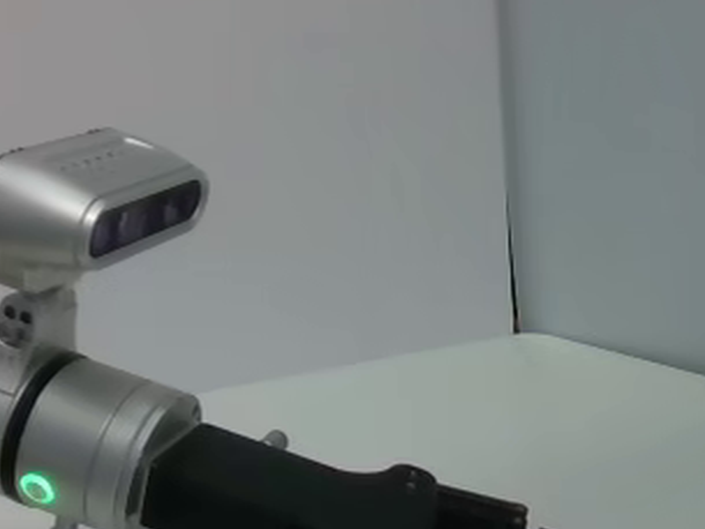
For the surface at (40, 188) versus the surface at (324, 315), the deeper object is the surface at (324, 315).
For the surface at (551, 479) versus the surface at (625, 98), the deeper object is the surface at (625, 98).
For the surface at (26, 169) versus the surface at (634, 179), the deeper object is the surface at (634, 179).
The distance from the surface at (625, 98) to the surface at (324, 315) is 0.251 meters.
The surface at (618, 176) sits 0.909 meters from the camera.
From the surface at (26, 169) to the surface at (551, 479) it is 0.323 meters.
